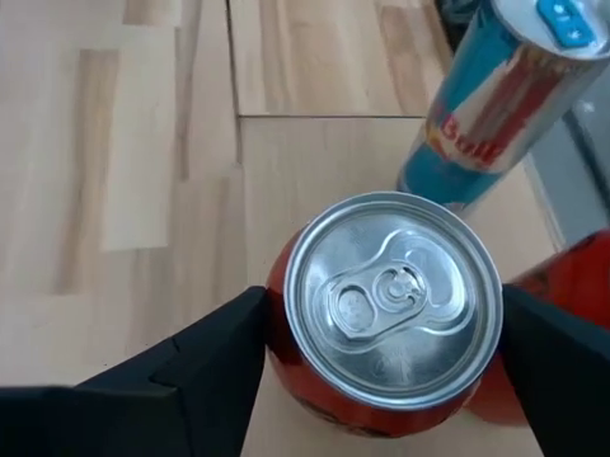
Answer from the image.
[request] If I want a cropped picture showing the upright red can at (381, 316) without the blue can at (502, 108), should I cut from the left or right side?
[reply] right
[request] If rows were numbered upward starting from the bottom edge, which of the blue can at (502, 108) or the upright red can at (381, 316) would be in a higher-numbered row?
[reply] the blue can
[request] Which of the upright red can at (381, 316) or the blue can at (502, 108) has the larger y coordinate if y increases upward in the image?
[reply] the blue can
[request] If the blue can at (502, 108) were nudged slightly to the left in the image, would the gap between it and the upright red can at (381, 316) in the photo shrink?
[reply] yes
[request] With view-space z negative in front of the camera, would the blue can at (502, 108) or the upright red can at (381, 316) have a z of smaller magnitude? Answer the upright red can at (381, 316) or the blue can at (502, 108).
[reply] the upright red can
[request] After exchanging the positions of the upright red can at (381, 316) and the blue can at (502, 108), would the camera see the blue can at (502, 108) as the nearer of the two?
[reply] yes
